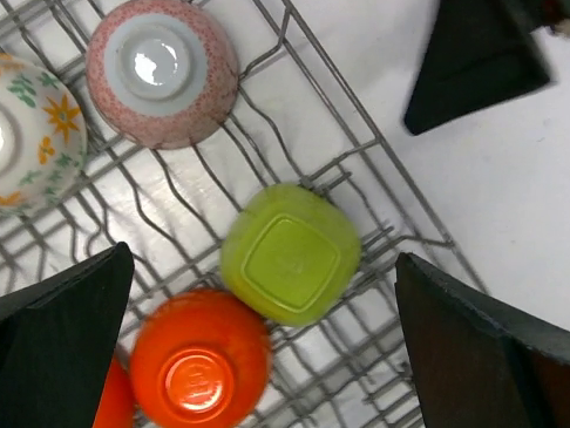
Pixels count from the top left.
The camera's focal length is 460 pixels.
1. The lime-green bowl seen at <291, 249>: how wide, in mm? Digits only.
94
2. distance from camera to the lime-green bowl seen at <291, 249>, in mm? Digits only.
324
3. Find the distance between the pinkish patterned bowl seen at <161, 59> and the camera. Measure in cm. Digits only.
30.5
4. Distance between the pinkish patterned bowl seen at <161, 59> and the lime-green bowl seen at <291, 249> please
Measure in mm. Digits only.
156
